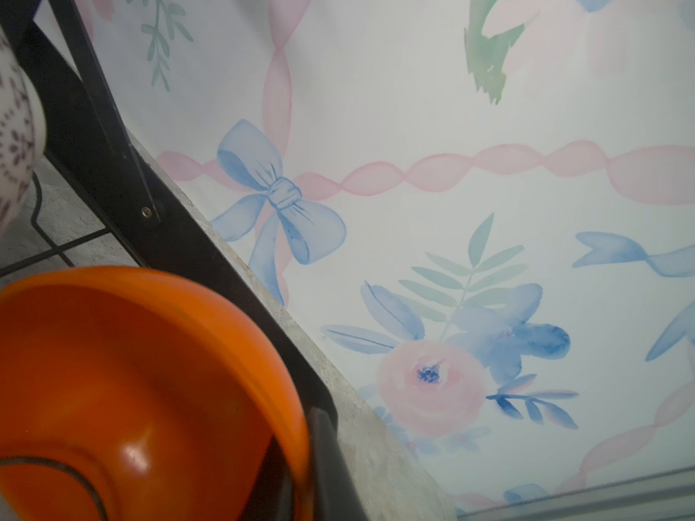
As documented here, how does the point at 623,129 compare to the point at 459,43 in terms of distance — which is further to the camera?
the point at 623,129

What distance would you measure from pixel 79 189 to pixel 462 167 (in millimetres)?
274

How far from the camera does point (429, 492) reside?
393mm

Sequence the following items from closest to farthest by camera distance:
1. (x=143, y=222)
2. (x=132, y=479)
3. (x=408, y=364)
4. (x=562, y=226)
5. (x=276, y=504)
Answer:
(x=276, y=504)
(x=132, y=479)
(x=143, y=222)
(x=562, y=226)
(x=408, y=364)

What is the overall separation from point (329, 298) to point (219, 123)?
0.628 ft

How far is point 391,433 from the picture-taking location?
0.380 m

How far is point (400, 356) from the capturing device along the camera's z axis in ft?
1.130

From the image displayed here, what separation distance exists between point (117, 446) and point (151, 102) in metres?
0.256

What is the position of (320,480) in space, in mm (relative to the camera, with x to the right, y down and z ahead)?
(-6, 46, 65)

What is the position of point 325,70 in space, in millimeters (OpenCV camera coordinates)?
(-19, -142, 232)

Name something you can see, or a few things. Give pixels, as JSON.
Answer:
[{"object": "plain orange bowl", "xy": [110, 383]}]

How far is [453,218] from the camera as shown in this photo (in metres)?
0.281

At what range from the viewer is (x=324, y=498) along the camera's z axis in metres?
0.061

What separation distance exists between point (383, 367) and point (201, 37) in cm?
35.1

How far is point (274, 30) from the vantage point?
0.723ft

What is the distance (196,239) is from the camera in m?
0.149

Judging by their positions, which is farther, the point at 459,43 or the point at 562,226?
the point at 562,226

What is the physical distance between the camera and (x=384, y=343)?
338 millimetres
